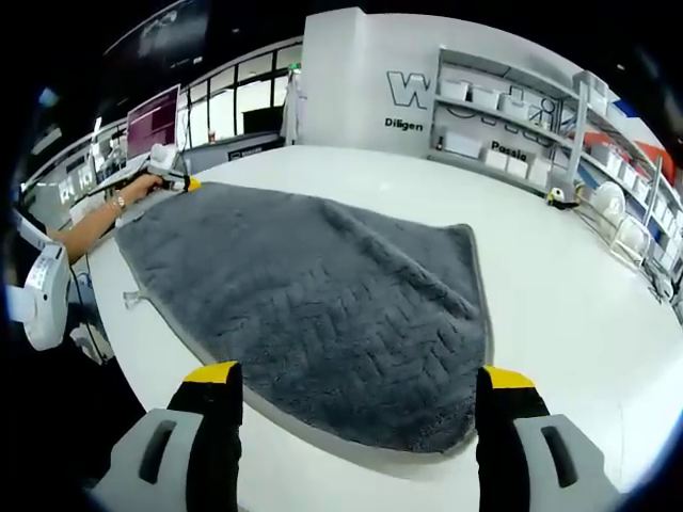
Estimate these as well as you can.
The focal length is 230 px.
How far is the grey towel located at <319, 304> from me, looking through this camera?
Options: 8.0 inches | 15.6 inches
=> 8.0 inches
which of pixel <378, 209> and pixel <444, 115> does the camera see from farther away
Options: pixel <378, 209> | pixel <444, 115>
=> pixel <444, 115>
Distance between the grey towel located at <319, 304> and pixel <378, 209> please
Options: 6.8 inches | 4.7 inches | 9.9 inches
=> 9.9 inches
Estimate how far from the lens pixel <229, 273> is.
Options: 9.0 inches | 4.7 inches
=> 9.0 inches
Camera-to-pixel <471, 128> range?
Options: 168.0 inches | 78.4 inches | 114.7 inches
=> 78.4 inches
What's the distance from my viewpoint to pixel <491, 169>?
Options: 33.6 inches | 71.6 inches
=> 71.6 inches
Pixel <491, 169> from pixel <471, 128>, distance?
Options: 24.9 inches | 12.5 inches | 49.5 inches
=> 24.9 inches
